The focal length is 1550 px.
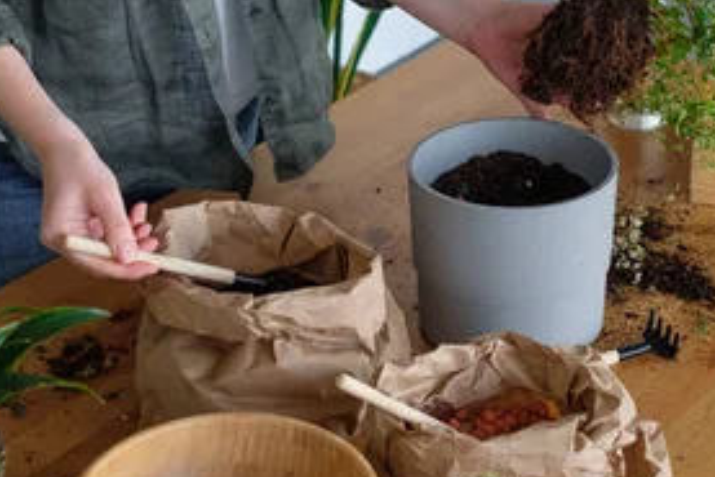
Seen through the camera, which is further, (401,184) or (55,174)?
(401,184)

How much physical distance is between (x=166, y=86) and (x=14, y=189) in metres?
0.18

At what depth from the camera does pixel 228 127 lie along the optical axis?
59.9 inches

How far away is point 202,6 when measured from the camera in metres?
1.45

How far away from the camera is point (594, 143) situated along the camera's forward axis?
1.29 m

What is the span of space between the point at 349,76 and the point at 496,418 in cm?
147

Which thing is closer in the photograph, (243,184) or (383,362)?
(383,362)

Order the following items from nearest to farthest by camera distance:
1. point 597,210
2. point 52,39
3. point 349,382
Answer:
point 349,382, point 597,210, point 52,39

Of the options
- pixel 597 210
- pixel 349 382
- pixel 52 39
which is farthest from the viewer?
pixel 52 39

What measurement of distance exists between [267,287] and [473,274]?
0.16 m

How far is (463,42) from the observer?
149 centimetres

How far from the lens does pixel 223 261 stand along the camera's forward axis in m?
1.25

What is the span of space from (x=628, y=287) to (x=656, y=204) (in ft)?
0.50

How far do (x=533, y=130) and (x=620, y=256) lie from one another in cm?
17

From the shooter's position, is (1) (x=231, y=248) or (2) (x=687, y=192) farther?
(2) (x=687, y=192)

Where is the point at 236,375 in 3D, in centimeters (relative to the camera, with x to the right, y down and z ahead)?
(-9, 10, 112)

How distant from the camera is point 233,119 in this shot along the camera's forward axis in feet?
5.02

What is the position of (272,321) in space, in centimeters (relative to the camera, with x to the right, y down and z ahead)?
(-6, 6, 110)

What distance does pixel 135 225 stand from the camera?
115cm

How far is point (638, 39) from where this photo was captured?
4.27ft

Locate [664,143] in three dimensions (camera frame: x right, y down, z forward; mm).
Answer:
(299, -93, 1511)

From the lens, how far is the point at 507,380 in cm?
115

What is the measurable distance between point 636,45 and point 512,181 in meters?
0.16
